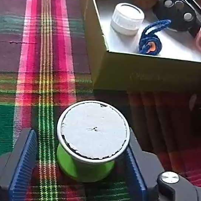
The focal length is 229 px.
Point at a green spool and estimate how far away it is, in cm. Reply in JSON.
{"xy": [93, 138], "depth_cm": 10.0}
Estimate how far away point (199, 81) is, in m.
0.15
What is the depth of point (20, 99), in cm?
14.3
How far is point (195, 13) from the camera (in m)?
0.21
